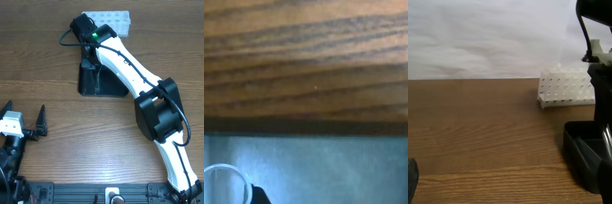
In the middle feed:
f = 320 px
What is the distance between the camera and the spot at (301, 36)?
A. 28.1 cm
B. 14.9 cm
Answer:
B
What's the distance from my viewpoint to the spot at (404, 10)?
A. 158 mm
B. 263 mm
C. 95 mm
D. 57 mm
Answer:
A
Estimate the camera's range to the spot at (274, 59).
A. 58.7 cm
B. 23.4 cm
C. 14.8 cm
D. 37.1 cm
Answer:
C
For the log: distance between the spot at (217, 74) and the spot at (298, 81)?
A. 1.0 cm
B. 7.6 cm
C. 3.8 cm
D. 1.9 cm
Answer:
C
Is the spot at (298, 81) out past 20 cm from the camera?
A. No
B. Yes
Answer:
A
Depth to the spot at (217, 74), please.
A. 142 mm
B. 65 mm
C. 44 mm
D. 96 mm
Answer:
A
